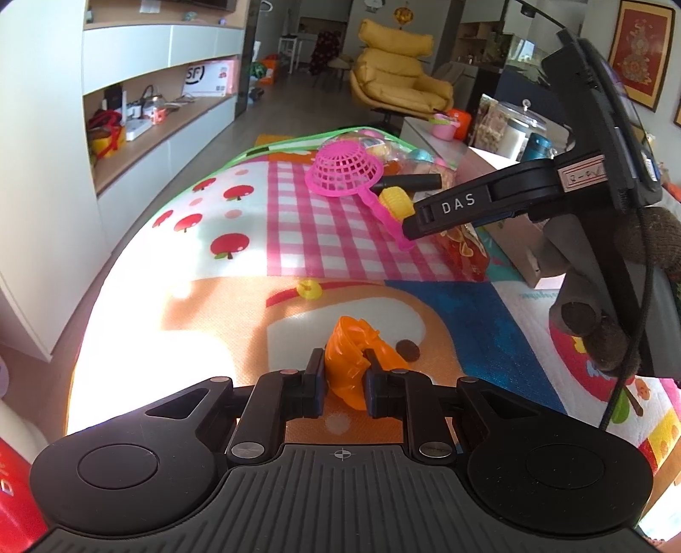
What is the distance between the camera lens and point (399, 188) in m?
0.287

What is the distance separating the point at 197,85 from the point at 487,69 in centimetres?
226.5

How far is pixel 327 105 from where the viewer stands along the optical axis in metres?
2.968

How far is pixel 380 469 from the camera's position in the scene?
0.054 m

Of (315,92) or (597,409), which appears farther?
(315,92)

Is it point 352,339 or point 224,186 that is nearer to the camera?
point 352,339

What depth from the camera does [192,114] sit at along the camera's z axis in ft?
4.589

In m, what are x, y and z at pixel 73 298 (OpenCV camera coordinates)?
(-0.786, 0.055, 0.687)

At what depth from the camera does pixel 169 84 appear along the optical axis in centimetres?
148.3

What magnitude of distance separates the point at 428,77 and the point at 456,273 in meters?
2.443

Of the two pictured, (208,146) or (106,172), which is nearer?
(106,172)

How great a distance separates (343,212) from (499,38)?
2784 millimetres

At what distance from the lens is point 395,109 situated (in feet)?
6.221

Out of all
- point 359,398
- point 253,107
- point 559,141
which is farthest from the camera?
point 253,107

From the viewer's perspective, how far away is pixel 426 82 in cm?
204.3

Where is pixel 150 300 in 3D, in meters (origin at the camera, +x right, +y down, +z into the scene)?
(-0.132, 0.014, 0.190)

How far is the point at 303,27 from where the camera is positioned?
15.465ft

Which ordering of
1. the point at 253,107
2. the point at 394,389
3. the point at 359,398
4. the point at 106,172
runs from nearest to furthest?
the point at 394,389
the point at 359,398
the point at 106,172
the point at 253,107

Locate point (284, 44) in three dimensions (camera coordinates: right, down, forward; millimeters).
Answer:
(-1034, -4275, 4535)

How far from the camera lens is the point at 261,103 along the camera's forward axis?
8.799 feet

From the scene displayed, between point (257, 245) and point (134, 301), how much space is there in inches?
4.03

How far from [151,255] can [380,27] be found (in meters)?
2.761

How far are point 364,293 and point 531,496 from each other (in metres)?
0.183
